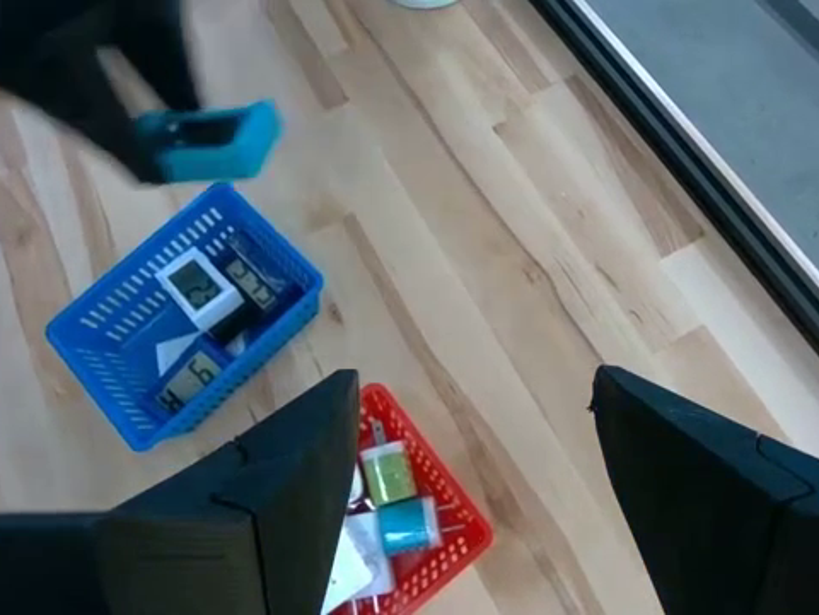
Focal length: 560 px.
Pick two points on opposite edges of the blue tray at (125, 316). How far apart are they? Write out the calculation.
Physical size ≈ 15.3 cm
Opposite edges: (93, 398), (282, 238)
Size in the image = √((282 - 93)² + (398 - 238)²) = 248 px
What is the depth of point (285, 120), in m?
0.468
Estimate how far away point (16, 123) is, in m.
0.482
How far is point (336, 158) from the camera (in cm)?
45.3
